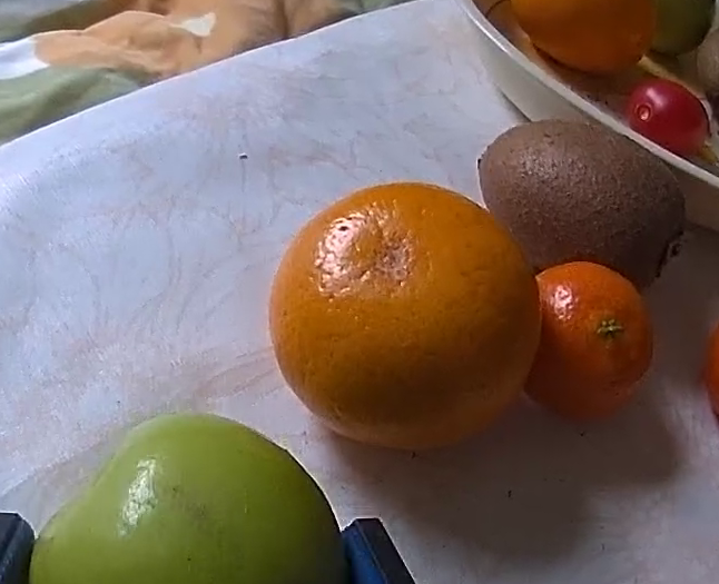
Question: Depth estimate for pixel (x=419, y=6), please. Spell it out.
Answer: thirty centimetres

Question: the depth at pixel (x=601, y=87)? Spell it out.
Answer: twenty-seven centimetres

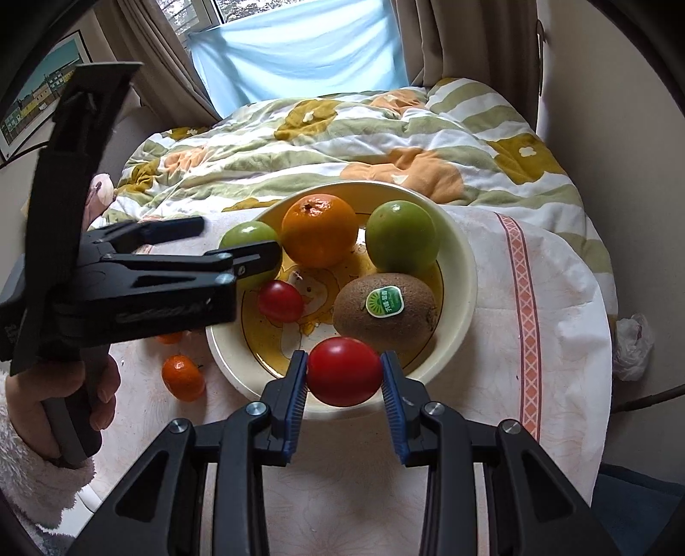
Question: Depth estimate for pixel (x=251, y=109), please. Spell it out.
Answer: ninety-five centimetres

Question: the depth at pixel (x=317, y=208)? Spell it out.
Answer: eighteen centimetres

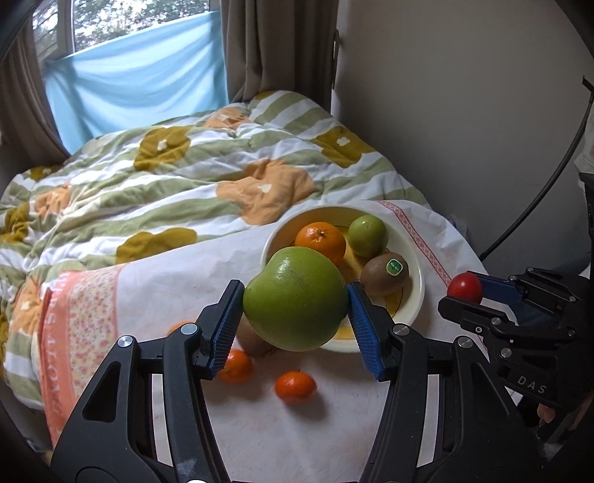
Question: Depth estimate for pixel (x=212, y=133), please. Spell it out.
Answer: seventy-four centimetres

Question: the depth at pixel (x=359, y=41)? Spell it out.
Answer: eighty-four centimetres

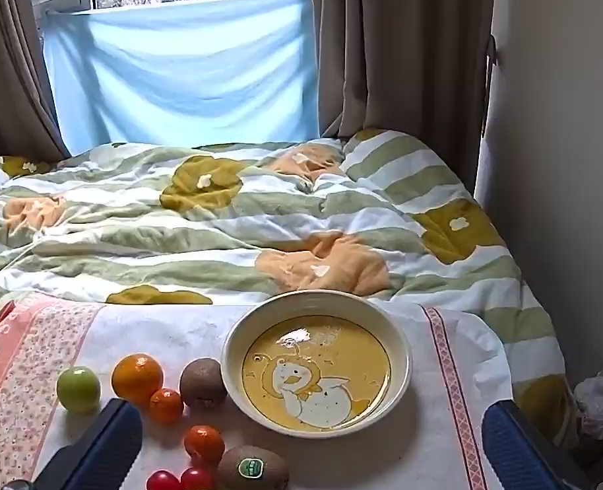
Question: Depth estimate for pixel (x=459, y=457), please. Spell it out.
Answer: thirty-three centimetres

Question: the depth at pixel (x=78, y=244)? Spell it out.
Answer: ninety-four centimetres

